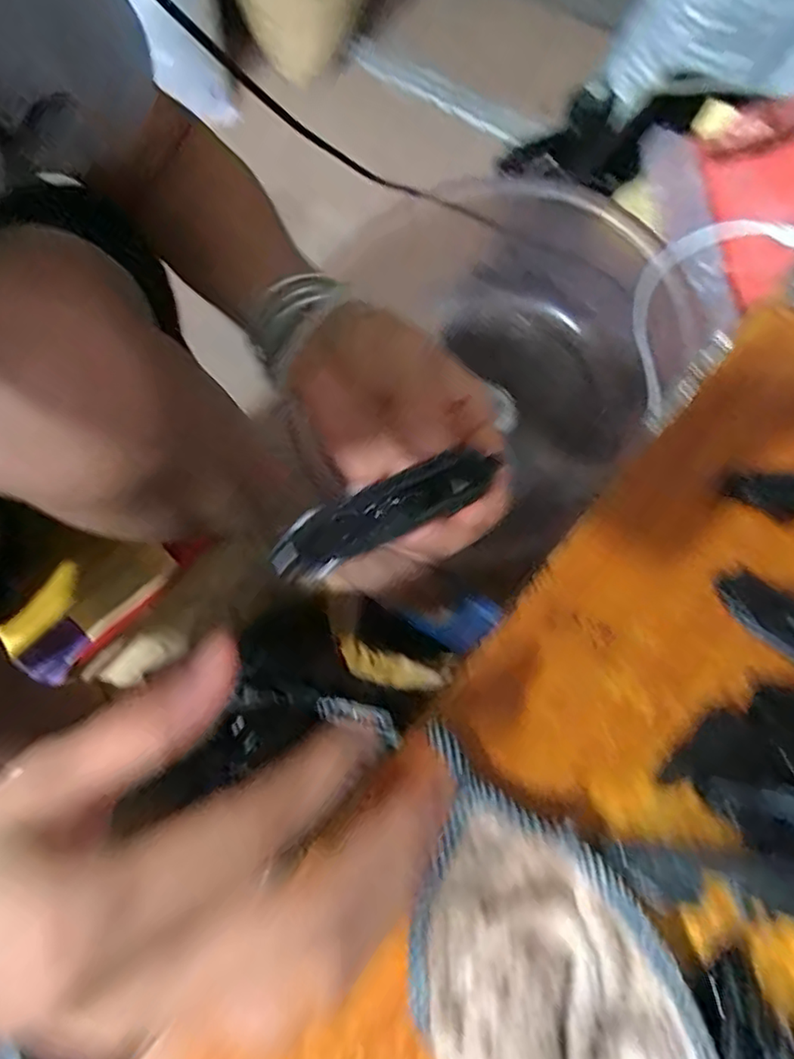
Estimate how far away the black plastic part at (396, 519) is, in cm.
20.4
